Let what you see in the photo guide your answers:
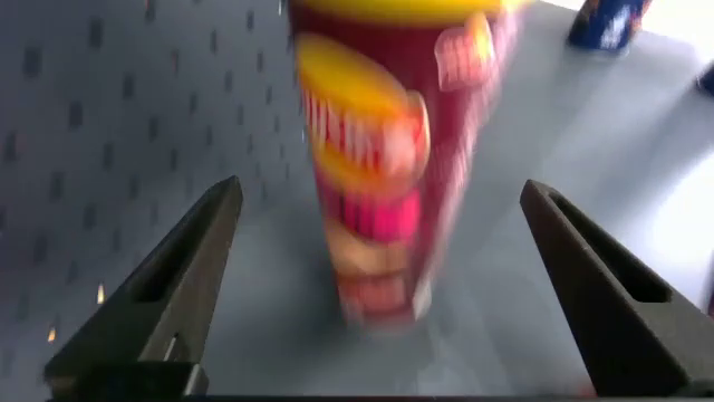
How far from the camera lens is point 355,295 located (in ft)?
0.656

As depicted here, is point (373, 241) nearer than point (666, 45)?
Yes

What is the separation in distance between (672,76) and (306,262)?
17.94 inches

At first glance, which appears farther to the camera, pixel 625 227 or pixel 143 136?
pixel 625 227

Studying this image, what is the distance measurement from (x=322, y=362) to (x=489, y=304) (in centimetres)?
11.7

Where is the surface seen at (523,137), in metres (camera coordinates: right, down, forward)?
(0.163, -0.066, 0.353)

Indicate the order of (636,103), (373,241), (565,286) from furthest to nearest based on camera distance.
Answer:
1. (636,103)
2. (373,241)
3. (565,286)

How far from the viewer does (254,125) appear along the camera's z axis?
0.874 ft

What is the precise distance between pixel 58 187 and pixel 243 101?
0.113 meters

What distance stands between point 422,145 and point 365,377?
0.555 ft

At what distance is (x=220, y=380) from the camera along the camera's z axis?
23.2 centimetres

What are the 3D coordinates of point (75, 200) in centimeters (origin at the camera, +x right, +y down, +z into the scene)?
(-14.9, -0.3, 19.5)

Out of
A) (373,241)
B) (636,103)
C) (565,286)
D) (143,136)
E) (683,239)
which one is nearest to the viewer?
(565,286)

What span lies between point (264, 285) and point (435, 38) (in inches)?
8.97

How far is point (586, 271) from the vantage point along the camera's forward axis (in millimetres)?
94

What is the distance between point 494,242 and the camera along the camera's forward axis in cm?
27.9

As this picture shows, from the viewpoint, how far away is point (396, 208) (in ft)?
0.439

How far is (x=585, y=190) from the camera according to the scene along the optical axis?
0.308 metres

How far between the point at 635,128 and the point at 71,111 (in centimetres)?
44.8

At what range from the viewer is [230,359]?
0.240 metres

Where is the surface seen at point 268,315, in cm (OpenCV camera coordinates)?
(-6.0, 7.6, 25.7)

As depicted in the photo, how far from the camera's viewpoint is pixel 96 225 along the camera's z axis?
0.212 m
